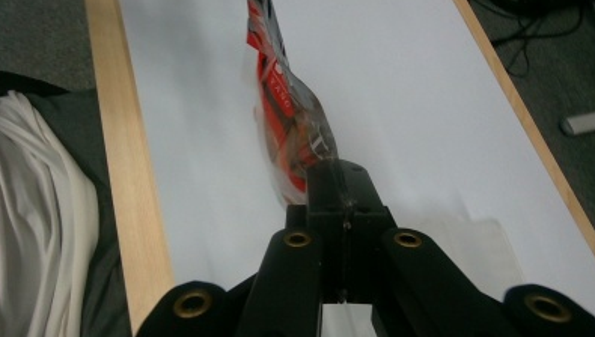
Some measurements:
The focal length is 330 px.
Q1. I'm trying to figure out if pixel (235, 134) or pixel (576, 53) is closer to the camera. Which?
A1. pixel (235, 134)

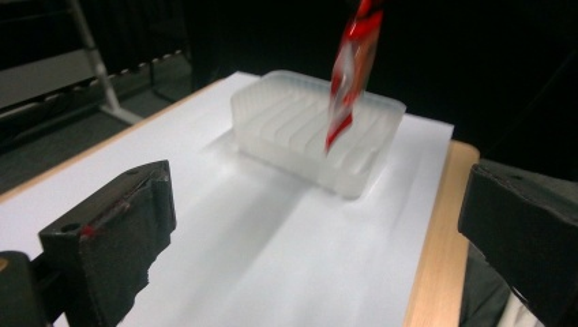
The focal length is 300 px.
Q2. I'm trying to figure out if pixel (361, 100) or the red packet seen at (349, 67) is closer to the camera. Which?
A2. red packet seen at (349, 67)

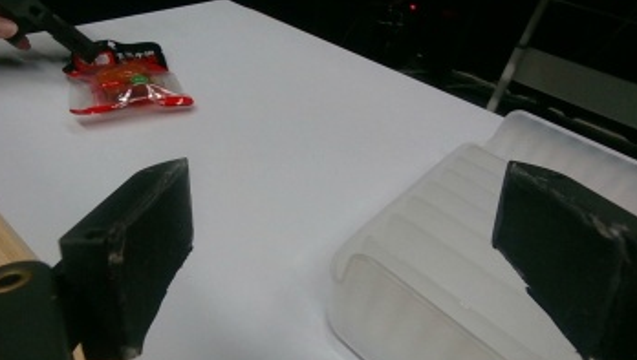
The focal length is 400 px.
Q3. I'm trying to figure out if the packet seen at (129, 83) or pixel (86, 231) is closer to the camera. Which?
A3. pixel (86, 231)

